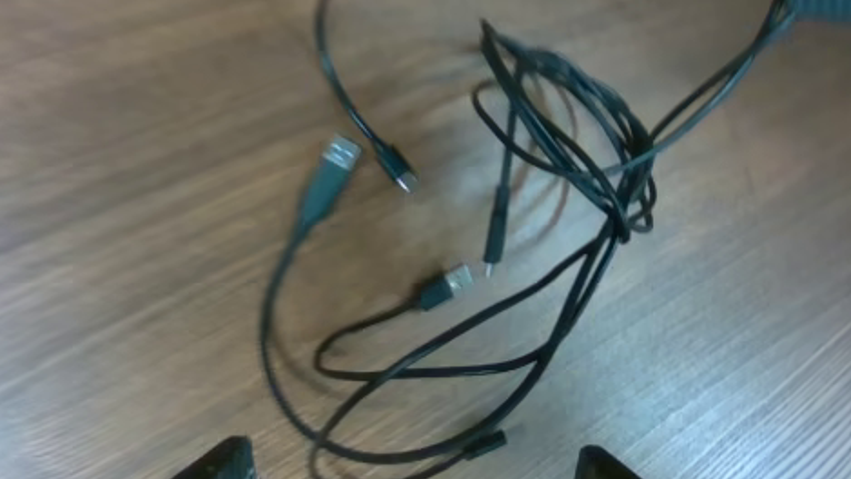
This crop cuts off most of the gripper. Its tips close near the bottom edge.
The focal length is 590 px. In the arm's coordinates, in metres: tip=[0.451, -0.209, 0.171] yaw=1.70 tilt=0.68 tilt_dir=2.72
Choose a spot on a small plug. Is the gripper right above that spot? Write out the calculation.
Small plug: at (447, 285)
Spot straight below the gripper: (259, 380)
Gap right in the picture ~ 0.092 m
Gap up in the picture ~ 0.045 m
Picture right, in the arm's axes = (cos(yaw), sin(yaw)) = (cos(1.70), sin(1.70)) = (-0.129, 0.992)
Picture up, in the arm's axes = (-sin(yaw), cos(yaw)) = (-0.992, -0.129)
Move = gap right * picture right + gap up * picture up = 0.092 * (-0.129, 0.992) + 0.045 * (-0.992, -0.129) = (-0.057, 0.085) m
New position = tip + move = (0.451, -0.209) + (-0.057, 0.085) = (0.394, -0.124) m
Distance to move = sqrt((-0.057)**2 + 0.085**2) = 0.102 m
Lined up (within 0.02 m)? 0.102 >= 0.02, so no
